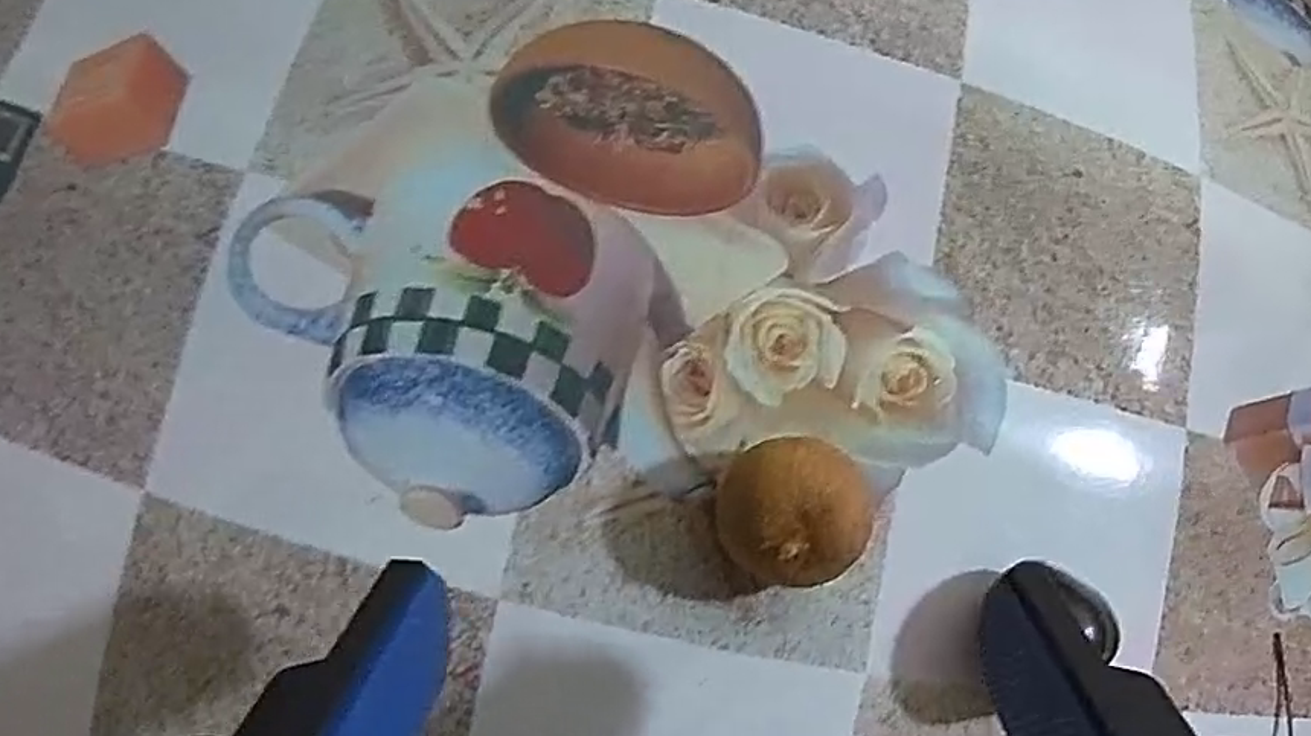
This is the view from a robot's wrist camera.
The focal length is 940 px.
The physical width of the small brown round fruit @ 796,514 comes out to 2.6 centimetres.
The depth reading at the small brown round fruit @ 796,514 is 14.4 centimetres.
